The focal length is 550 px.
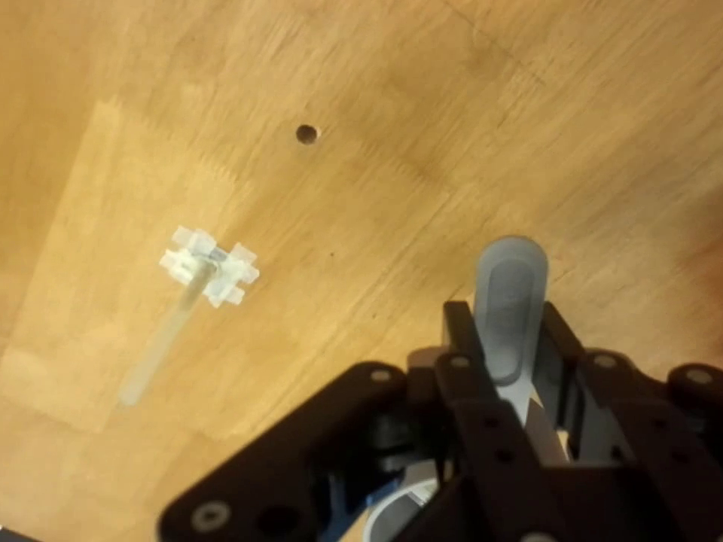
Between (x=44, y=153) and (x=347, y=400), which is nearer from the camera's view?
(x=347, y=400)

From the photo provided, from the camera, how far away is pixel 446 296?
0.292 m

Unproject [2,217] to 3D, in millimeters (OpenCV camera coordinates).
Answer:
(-191, -29, 309)

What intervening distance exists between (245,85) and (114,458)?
0.331 meters

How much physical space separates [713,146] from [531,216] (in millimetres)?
79

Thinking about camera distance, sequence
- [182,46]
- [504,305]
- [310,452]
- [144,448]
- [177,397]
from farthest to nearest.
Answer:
[144,448] → [177,397] → [182,46] → [504,305] → [310,452]

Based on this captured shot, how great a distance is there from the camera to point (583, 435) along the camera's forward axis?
0.121 metres

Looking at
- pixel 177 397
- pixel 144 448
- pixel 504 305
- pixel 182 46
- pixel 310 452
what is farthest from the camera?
pixel 144 448

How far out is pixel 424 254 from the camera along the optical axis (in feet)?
0.914

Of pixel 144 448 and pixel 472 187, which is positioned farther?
pixel 144 448

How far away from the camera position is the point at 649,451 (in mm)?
87

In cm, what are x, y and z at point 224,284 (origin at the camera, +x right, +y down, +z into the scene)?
(-7.6, 0.8, 31.3)

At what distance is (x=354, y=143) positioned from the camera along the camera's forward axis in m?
0.249

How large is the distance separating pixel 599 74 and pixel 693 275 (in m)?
0.114

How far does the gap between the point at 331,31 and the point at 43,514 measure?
1.670ft

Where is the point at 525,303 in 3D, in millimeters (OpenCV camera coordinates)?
(46, 9, 153)

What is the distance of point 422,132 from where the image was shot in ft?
0.790

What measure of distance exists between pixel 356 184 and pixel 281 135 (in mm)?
40

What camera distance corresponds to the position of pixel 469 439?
0.300 feet

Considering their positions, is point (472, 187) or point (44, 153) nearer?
point (472, 187)

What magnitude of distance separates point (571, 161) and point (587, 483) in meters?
0.178

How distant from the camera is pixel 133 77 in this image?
248 mm

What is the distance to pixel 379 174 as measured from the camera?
0.841 feet
